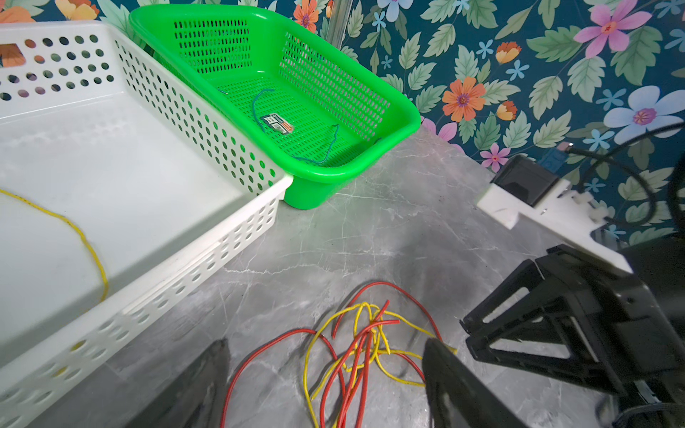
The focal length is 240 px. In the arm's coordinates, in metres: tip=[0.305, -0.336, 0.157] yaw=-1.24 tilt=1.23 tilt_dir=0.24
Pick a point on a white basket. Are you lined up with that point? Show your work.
White basket: at (120, 150)
Spot straight below the gripper: (289, 403)
Gap right in the image ≈ -0.239 m
Gap up in the image ≈ 0.230 m
Image right, in the arm's axes = (cos(yaw), sin(yaw)) = (cos(-1.24), sin(-1.24)) = (0.325, -0.946)
Image up, in the arm's axes = (-sin(yaw), cos(yaw)) = (0.946, 0.325)
Move = gap right × image right + gap up × image up = -0.239 × (0.325, -0.946) + 0.230 × (0.946, 0.325) = (0.140, 0.301) m
New position = tip + move = (0.305, -0.336) + (0.140, 0.301) = (0.445, -0.035) m
Distance to move = √(0.140² + 0.301²) = 0.332 m
Lined up (within 0.02 m)? 0.332 ≥ 0.02, so no
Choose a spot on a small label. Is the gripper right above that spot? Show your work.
Small label: at (274, 121)
Spot straight below the gripper: (289, 403)
Gap right in the image ≈ -0.071 m
Gap up in the image ≈ 0.369 m
Image right, in the arm's axes = (cos(yaw), sin(yaw)) = (cos(-1.24), sin(-1.24)) = (0.325, -0.946)
Image up, in the arm's axes = (-sin(yaw), cos(yaw)) = (0.946, 0.325)
Move = gap right × image right + gap up × image up = -0.071 × (0.325, -0.946) + 0.369 × (0.946, 0.325) = (0.326, 0.187) m
New position = tip + move = (0.305, -0.336) + (0.326, 0.187) = (0.631, -0.149) m
Distance to move = √(0.326² + 0.187²) = 0.376 m
Lined up (within 0.02 m)? 0.376 ≥ 0.02, so no
